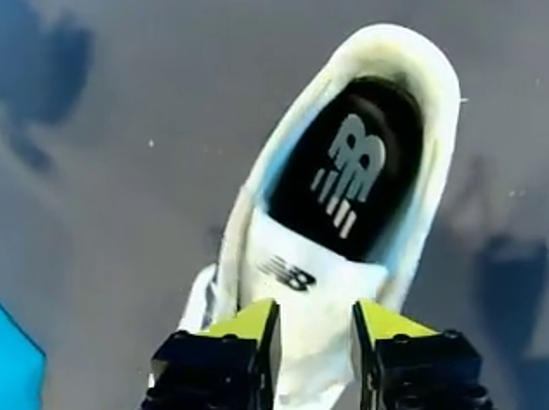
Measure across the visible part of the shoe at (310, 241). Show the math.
Physical size ≈ 7.0 cm
Endpoints: (236, 204), (407, 289)
Size in pixels = √((407 − 236)² + (289 − 204)²) = 191 px
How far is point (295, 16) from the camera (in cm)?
23.8
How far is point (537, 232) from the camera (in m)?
0.215
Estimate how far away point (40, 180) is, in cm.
25.0
